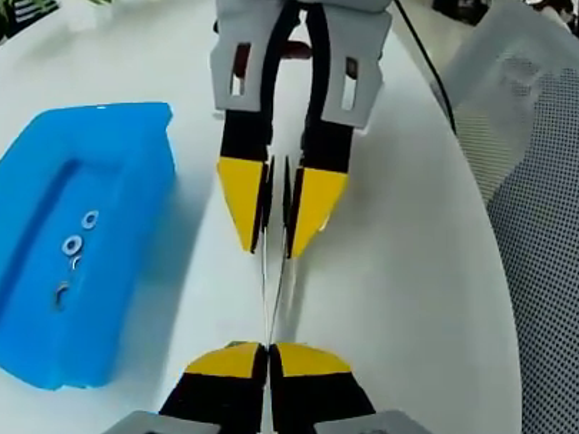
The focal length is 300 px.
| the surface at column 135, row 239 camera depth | 0.146 m |
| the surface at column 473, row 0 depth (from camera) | 3.402 m |
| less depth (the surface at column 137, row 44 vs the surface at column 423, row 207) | The surface at column 423, row 207 |
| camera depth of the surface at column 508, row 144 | 0.231 m |
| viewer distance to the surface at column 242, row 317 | 0.145 m |
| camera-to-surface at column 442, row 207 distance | 0.198 m |
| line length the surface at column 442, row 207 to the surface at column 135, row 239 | 0.200 m |
